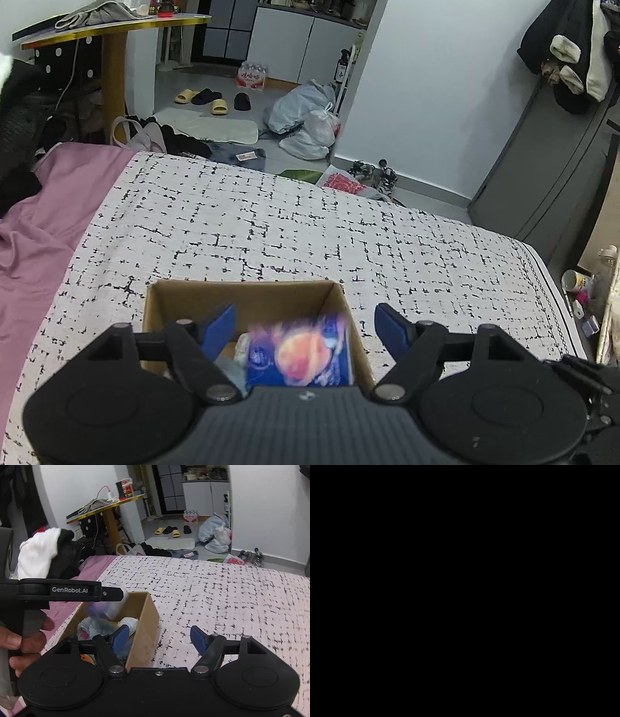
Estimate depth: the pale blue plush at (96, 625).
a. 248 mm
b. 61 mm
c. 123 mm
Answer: a. 248 mm
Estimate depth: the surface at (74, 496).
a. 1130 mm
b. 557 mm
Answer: a. 1130 mm
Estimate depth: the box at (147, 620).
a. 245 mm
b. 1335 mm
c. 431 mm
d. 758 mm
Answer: a. 245 mm
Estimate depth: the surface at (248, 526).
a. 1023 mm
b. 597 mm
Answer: a. 1023 mm
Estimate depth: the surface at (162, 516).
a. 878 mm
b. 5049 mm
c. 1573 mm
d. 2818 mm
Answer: d. 2818 mm
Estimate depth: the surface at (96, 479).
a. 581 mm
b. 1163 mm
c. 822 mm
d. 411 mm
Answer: b. 1163 mm
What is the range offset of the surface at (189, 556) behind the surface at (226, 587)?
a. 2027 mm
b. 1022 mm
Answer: b. 1022 mm
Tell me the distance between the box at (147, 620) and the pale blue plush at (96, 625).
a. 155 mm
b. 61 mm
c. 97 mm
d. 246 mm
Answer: c. 97 mm
